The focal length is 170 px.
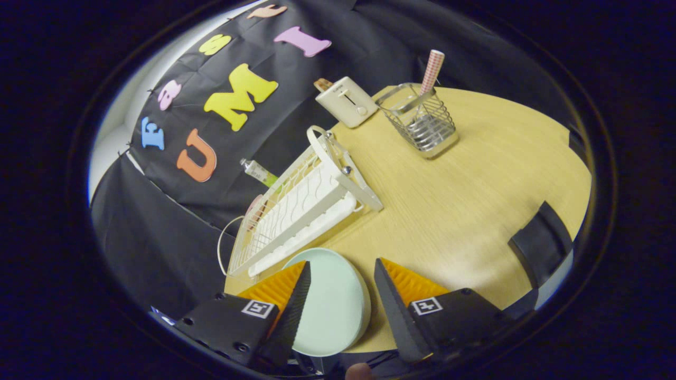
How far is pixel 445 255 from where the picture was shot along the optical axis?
12.7 cm

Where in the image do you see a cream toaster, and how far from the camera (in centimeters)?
(345, 100), 40.8 centimeters

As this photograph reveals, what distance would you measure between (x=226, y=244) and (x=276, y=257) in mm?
863

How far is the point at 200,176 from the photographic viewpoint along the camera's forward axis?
2.566 ft

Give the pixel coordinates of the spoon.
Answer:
(432, 69)

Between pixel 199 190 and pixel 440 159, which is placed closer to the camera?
pixel 440 159

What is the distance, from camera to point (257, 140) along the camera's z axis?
2.491ft

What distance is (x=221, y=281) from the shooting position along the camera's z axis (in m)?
0.641

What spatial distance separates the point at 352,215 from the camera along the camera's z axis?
255 millimetres

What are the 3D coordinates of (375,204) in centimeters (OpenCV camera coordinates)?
(4.1, 1.5, 21.2)

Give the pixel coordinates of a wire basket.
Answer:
(422,124)

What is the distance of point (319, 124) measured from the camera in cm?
76.1

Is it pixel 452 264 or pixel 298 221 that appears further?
pixel 298 221

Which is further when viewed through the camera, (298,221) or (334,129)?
(334,129)

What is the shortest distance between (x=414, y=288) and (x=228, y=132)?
100.7 centimetres

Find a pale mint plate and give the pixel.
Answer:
(332, 306)

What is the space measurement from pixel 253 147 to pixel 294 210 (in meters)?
0.632

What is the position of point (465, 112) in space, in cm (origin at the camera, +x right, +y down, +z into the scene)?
(21.5, -16.6, 20.4)

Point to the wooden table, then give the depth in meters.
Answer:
[475, 200], 0.135 meters

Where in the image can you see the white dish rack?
(301, 211)

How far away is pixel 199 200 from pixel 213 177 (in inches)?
10.48

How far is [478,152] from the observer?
15.9cm

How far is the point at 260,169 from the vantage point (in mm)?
586
